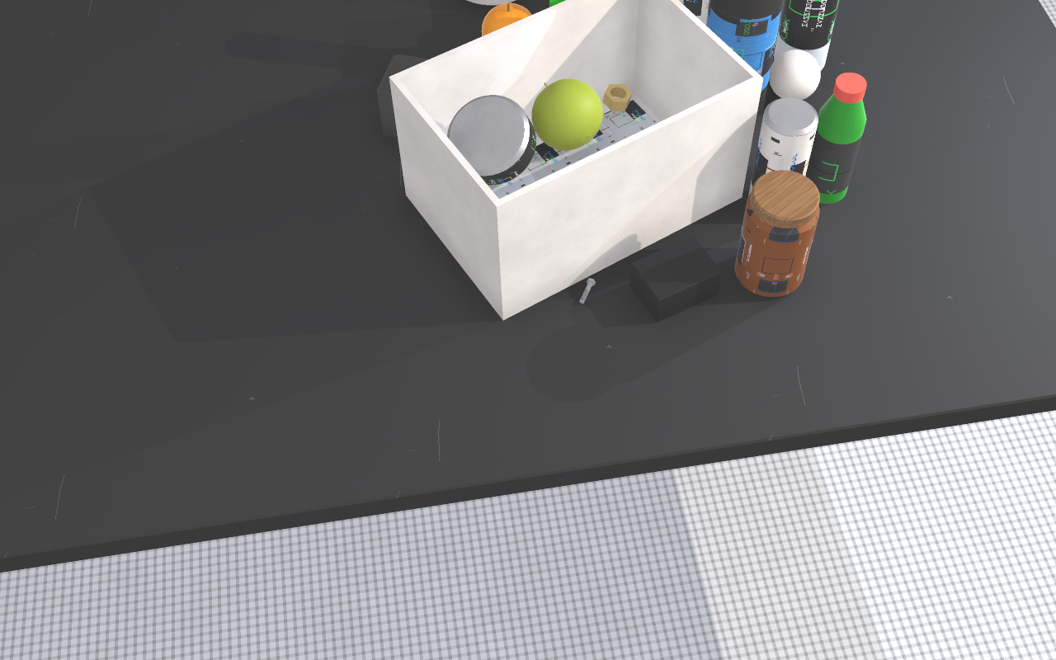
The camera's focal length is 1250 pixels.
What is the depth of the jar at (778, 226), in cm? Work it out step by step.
True size ≈ 12.9 cm
Endpoints: (766, 295), (789, 170)
Size in the image = √((789 - 766)² + (295 - 170)²) = 127 px
Distance = focal length × true size / size in the image = 1250 × 12.9 / 127 = 127.0 cm
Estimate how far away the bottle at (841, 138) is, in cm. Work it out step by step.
True size ≈ 4.5 cm
Endpoints: (816, 132), (859, 143)
Size in the image = √((859 - 816)² + (143 - 132)²) = 44 px
Distance = focal length × true size / size in the image = 1250 × 4.5 / 44 = 127.8 cm
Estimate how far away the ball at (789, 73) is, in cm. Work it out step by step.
True size ≈ 5.5 cm
Endpoints: (770, 72), (820, 76)
Size in the image = √((820 - 770)² + (76 - 72)²) = 50 px
Distance = focal length × true size / size in the image = 1250 × 5.5 / 50 = 137.5 cm
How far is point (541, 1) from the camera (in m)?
1.529
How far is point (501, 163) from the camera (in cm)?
121.3
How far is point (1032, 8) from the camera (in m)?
1.505
